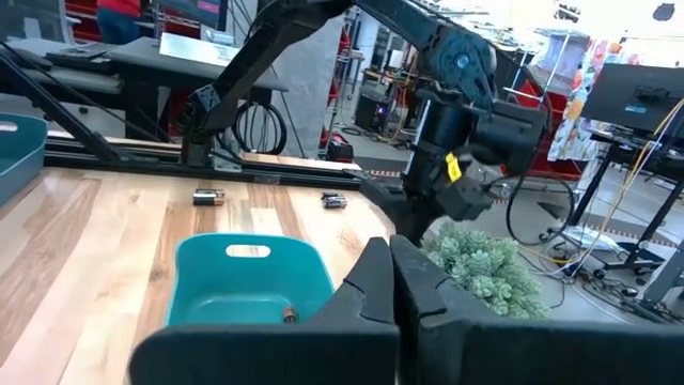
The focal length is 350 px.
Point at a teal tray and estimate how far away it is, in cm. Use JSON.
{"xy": [236, 289], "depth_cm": 39.4}
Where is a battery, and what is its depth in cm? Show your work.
Location: (207, 197)
Endpoints: (193, 197), (224, 197)
Size in pixels = 224 - 193 = 31 px
Real size ≈ 4.9 cm
Depth = focal length * real size / size in pixels = 350 * 4.9 / 31 = 55.3 cm
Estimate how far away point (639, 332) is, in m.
0.035
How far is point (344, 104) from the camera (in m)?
5.067
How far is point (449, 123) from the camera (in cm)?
41.7
